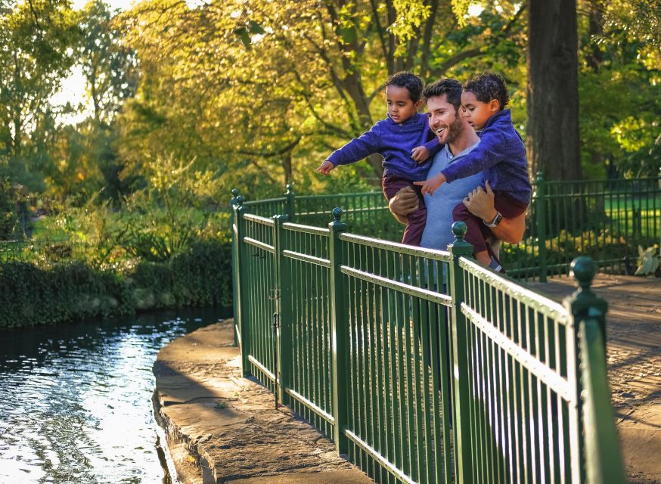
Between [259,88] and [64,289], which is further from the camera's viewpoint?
[259,88]

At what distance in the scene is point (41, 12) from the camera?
66.4ft

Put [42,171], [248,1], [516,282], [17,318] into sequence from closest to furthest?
1. [516,282]
2. [17,318]
3. [248,1]
4. [42,171]

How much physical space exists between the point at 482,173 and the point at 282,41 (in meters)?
17.5

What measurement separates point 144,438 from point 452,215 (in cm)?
362

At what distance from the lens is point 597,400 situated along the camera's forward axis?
1973mm

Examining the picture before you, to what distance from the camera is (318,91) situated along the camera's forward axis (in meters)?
23.8

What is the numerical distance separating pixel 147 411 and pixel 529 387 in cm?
596

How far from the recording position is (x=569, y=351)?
92.8 inches

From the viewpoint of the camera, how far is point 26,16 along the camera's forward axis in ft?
68.3

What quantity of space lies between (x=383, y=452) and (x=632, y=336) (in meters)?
4.46

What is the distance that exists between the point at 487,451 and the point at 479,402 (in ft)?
0.61

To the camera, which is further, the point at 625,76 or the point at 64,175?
the point at 64,175

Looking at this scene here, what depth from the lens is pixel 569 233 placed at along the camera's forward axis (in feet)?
45.1

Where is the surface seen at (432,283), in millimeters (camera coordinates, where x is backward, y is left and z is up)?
(-3988, -432, -175)

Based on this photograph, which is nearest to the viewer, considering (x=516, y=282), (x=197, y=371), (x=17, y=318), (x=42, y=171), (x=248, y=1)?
(x=516, y=282)

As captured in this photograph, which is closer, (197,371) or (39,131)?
(197,371)

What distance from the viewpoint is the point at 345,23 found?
14102mm

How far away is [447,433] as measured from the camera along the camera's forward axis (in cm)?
385

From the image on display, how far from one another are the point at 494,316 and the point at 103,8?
58.1 m

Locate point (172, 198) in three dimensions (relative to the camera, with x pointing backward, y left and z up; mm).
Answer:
(-18422, 3090, 852)

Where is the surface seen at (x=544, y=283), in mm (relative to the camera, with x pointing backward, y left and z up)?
(-12711, -2889, -557)

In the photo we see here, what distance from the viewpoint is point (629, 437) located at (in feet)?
17.6
